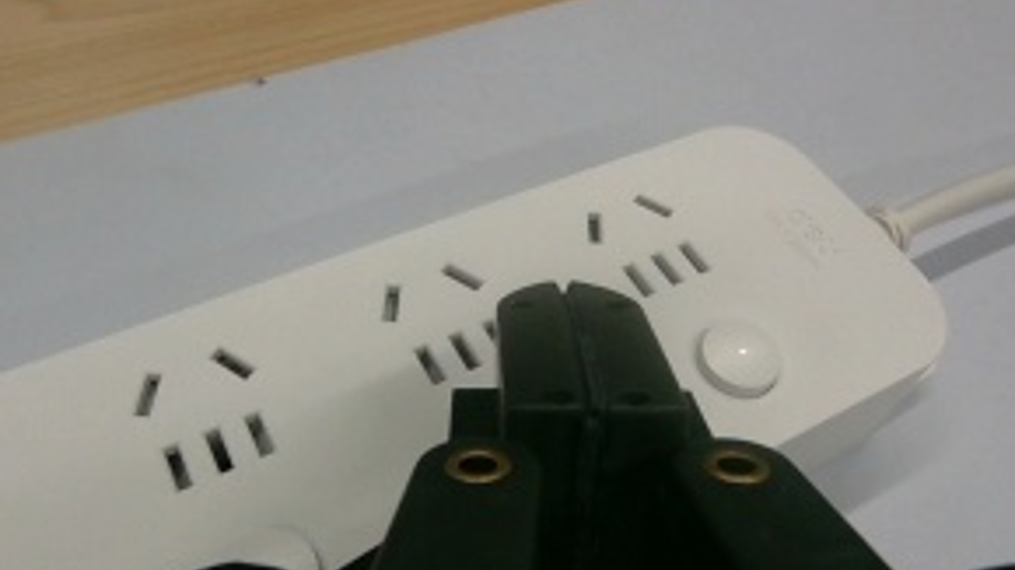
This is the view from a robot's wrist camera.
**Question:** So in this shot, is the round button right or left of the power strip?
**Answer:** right

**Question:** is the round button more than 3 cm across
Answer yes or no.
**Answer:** No

